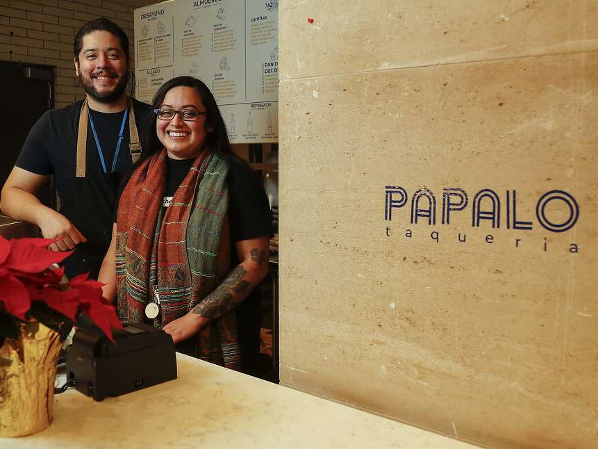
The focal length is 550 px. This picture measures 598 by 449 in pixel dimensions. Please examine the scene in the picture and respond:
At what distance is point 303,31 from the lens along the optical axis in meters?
1.16

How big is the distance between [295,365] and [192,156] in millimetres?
1159

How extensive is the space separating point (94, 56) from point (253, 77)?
2.73 ft

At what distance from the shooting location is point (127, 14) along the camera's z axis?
21.9 ft

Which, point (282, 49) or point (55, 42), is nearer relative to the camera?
point (282, 49)

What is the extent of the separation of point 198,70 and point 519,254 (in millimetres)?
2664

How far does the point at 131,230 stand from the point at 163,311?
12.9 inches

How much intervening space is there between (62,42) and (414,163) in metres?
6.13

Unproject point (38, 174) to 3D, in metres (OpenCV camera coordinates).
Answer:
(-1.20, -0.23, 2.54)

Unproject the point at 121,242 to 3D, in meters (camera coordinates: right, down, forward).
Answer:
(-0.68, 0.07, 2.13)

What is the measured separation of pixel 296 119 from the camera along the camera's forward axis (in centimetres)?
119

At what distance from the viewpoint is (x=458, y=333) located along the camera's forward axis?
101cm

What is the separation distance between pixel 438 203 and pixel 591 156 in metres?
0.26

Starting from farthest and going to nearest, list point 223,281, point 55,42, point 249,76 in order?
point 55,42
point 249,76
point 223,281

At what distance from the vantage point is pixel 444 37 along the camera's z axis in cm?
97

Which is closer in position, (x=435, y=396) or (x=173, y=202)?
(x=435, y=396)

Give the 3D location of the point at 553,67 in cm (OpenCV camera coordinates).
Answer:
(40, -25, 88)

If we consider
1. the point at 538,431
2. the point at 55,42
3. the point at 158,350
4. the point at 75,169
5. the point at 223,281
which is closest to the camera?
the point at 538,431

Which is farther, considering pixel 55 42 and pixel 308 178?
pixel 55 42

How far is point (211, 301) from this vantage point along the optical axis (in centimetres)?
196

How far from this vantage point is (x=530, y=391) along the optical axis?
0.95 metres

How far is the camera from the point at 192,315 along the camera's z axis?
1.95 meters

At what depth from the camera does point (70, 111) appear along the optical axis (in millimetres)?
2575
